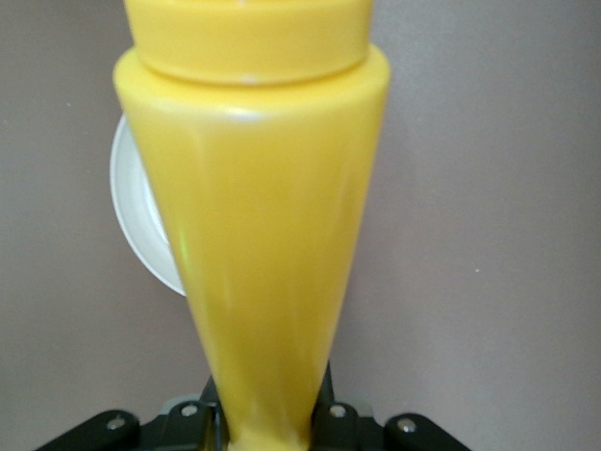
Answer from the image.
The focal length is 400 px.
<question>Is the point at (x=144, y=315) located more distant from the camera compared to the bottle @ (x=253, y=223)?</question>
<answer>yes</answer>
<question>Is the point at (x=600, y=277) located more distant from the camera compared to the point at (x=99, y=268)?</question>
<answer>no</answer>
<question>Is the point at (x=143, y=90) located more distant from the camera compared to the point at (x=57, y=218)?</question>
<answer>no</answer>
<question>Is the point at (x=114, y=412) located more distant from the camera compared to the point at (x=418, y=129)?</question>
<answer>no</answer>
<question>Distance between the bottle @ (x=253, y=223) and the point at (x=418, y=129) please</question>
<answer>about 26.9 centimeters</answer>
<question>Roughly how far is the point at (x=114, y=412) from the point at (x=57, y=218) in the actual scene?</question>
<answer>about 30.9 centimeters</answer>
